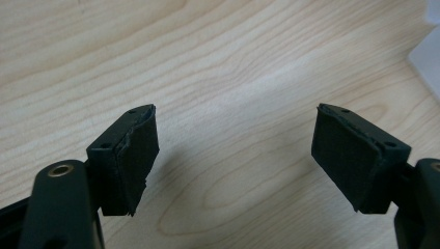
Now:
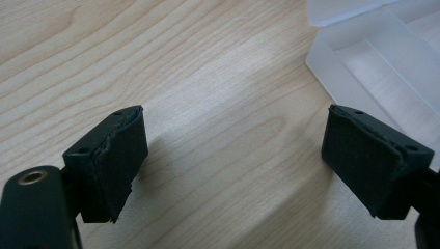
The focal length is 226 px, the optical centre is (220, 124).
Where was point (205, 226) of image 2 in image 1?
[313, 190]
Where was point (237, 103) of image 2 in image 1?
[339, 88]
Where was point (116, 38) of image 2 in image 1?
[227, 20]
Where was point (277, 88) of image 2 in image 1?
[378, 79]
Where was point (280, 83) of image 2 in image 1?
[381, 75]
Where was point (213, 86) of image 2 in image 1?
[317, 71]
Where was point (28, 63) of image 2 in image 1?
[153, 35]
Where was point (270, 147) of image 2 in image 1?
hidden
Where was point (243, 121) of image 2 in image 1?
[345, 105]
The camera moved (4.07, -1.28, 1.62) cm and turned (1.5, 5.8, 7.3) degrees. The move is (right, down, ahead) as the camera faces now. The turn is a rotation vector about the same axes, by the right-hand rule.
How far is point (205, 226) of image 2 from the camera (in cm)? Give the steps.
Same point in image 1: (313, 190)
Lens distortion: small
Without the rotation = (313, 190) rotated by (-1.5, -5.8, -7.3) degrees = (295, 183)
Shift in x = 295 - 205 = 90 px
Pixels from centre = 295 - 220 = 75 px
Depth = (focal length * move right - pixels from centre * move ahead) / shift = (226 * 4.07 - 75 * 1.62) / 90 = (919.82 - 121.5) / 90 = 798.32 / 90 = 8.9 cm
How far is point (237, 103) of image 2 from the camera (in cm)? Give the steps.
Same point in image 1: (339, 88)
Lens distortion: small
Without the rotation = (339, 88) rotated by (-1.5, -5.8, -7.3) degrees = (306, 83)
Shift in x = 306 - 237 = 69 px
Pixels from centre = 306 - 220 = 86 px
Depth = (focal length * move right - pixels from centre * move ahead) / shift = (226 * 4.07 - 86 * 1.62) / 69 = (919.82 - 139.32) / 69 = 780.5 / 69 = 11.3 cm
